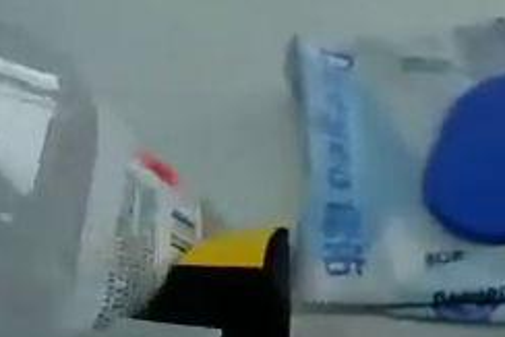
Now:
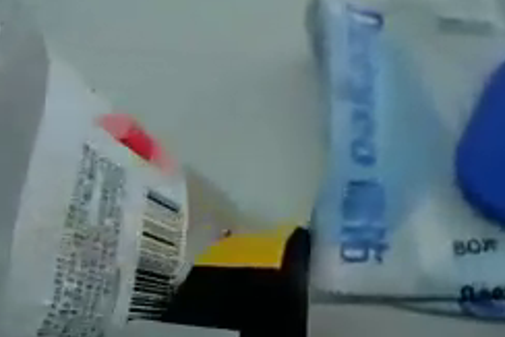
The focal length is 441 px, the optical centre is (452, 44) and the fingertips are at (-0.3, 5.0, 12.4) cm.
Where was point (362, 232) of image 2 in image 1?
[342, 248]
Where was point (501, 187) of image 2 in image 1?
[465, 205]
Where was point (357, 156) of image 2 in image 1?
[334, 181]
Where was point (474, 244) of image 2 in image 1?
[444, 256]
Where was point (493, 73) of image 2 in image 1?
[451, 107]
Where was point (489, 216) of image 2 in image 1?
[455, 231]
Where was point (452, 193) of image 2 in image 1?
[420, 211]
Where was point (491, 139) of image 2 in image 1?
[454, 164]
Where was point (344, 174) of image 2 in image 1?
[324, 198]
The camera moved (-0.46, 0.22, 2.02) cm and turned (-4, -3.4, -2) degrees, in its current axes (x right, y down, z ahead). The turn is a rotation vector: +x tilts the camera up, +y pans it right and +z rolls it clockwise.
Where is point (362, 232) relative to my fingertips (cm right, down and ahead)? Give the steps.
Same point in image 1: (342, 248)
Lens distortion: too large to triangulate
Depth ≈ 12.6 cm
Right of the camera ≈ -2.8 cm
Down from the camera ≈ 5.8 cm
From the fingertips = (right, down, depth) − fingertips = (-2.8, 5.8, 12.6) − (-0.3, 5.0, 12.4) = (-2.5, 0.8, 0.2) cm
Is that point where the fingertips would close? maybe
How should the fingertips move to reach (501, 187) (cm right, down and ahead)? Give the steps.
Same point in image 1: (465, 205)
Lens distortion: too large to triangulate
Depth ≈ 13.9 cm
Right of the camera ≈ 1.6 cm
Down from the camera ≈ 4.7 cm
From the fingertips = (right, down, depth) − fingertips = (1.6, 4.7, 13.9) − (-0.3, 5.0, 12.4) = (1.9, -0.3, 1.5) cm
Is that point where the fingertips would close? maybe
